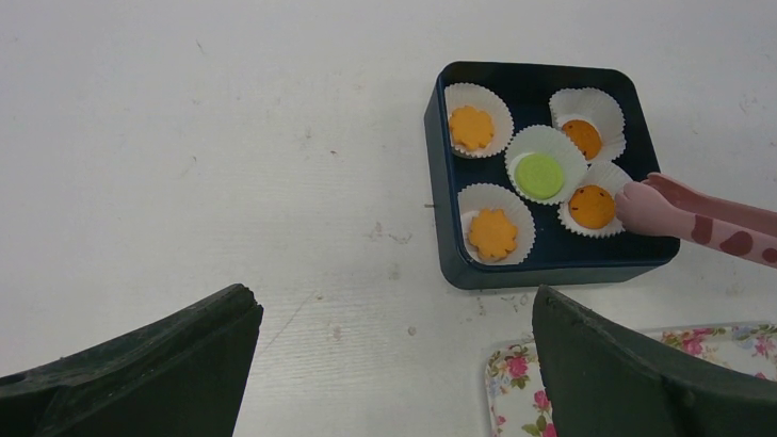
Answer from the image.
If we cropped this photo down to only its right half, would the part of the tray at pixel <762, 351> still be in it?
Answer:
yes
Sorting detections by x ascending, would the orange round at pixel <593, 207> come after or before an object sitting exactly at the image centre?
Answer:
after
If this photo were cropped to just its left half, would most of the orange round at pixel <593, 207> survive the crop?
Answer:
no
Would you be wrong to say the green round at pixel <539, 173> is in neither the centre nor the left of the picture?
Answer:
no
